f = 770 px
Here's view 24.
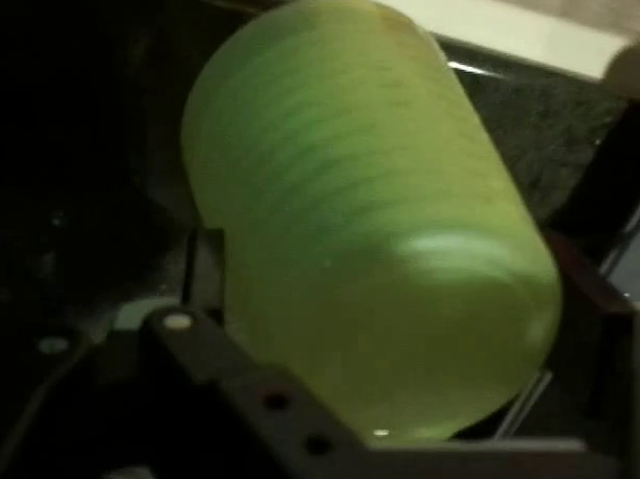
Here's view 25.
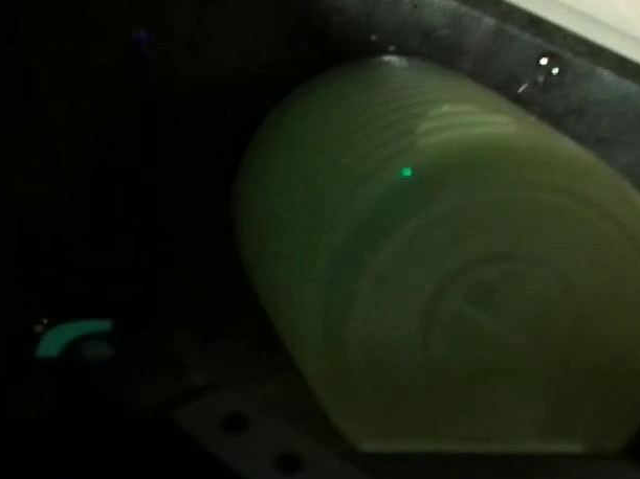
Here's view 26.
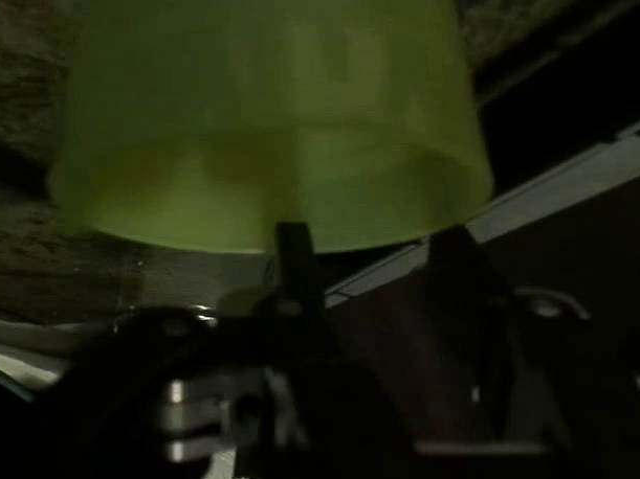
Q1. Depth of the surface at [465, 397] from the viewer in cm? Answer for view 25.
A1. The range from the camera to the surface at [465, 397] is 12.5 centimetres.

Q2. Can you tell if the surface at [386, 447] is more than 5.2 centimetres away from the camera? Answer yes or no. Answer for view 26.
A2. yes

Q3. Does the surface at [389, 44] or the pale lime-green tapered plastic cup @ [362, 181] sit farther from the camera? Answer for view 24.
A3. Depth comparison of the surface at [389, 44] and the pale lime-green tapered plastic cup @ [362, 181]: the farther is the surface at [389, 44].

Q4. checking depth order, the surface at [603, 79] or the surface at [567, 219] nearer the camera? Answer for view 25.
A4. Comparing how far the surface at [603, 79] and the surface at [567, 219] are from the camera, the nearer is the surface at [567, 219].

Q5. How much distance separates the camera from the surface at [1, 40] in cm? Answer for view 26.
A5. The surface at [1, 40] is at a depth of 24.2 centimetres.

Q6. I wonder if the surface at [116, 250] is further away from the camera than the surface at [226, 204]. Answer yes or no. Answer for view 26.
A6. yes

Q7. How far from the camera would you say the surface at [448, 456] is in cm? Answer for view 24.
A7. The photo places the surface at [448, 456] at a depth of 10.0 centimetres.

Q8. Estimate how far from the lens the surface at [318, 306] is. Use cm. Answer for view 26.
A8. The depth of the surface at [318, 306] is 13.1 centimetres.

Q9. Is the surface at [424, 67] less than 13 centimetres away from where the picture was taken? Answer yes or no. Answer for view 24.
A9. no

